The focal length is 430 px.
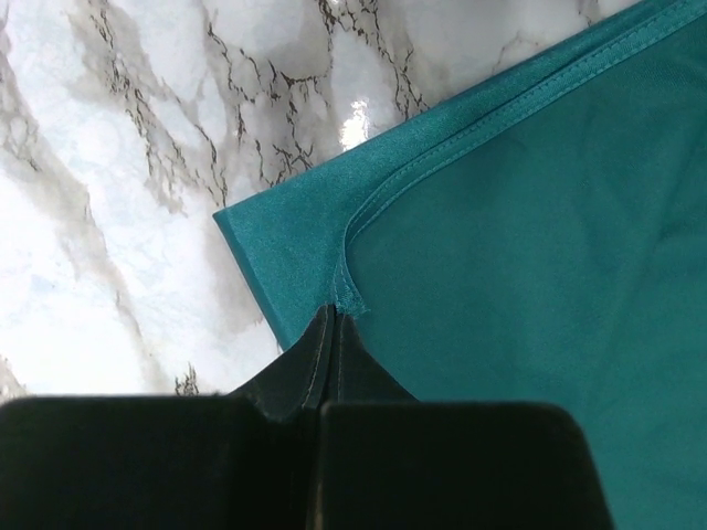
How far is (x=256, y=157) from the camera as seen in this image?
0.610 feet

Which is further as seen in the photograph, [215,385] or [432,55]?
[215,385]

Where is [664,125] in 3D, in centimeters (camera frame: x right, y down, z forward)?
(12.1, -5.7, 16.7)

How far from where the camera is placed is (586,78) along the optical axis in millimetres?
166

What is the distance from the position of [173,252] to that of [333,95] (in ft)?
0.322

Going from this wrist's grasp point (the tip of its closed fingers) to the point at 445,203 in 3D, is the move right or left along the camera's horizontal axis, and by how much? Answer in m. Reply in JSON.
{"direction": "right", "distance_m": 0.043}

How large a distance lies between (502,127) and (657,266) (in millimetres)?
87

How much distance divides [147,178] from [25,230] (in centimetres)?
6.5

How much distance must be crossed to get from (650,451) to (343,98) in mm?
203

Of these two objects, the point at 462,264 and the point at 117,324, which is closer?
the point at 462,264

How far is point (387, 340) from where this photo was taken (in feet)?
0.610

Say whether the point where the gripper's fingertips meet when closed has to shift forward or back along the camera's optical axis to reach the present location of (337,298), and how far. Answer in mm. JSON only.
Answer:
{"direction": "forward", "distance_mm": 33}

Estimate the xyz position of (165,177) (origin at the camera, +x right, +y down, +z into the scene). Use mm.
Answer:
(-85, -41, 190)

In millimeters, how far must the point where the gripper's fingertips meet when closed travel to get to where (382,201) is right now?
56

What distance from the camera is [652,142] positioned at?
0.554ft

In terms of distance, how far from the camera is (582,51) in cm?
16.7

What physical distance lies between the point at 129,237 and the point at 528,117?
0.178m

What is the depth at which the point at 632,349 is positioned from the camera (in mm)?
183

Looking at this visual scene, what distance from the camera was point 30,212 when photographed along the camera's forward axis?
0.197 meters

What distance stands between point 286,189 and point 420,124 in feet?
0.194

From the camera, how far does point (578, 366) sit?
0.602 feet

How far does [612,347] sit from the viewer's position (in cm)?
18.2

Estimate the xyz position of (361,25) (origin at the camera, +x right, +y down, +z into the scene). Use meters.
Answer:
(0.002, -0.100, 0.176)

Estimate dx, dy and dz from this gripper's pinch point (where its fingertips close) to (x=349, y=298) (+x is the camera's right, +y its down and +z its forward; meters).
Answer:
(0.004, -0.007, 0.033)
